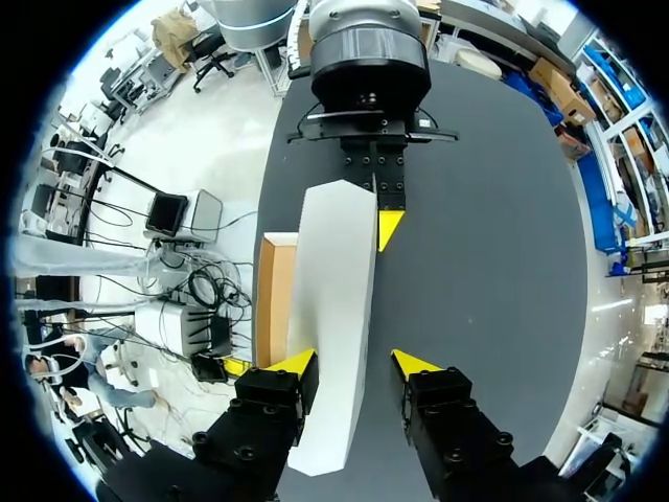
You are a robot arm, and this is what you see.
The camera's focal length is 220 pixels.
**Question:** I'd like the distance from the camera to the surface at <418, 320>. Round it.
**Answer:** I'd estimate 29 centimeters.

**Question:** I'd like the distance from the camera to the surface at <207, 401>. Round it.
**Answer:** I'd estimate 103 centimeters.

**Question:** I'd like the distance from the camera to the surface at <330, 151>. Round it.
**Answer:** I'd estimate 32 centimeters.

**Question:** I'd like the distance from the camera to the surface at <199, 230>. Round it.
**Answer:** I'd estimate 82 centimeters.

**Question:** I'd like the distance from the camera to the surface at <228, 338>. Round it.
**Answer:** I'd estimate 93 centimeters.

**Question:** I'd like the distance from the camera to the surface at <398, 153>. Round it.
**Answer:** I'd estimate 15 centimeters.

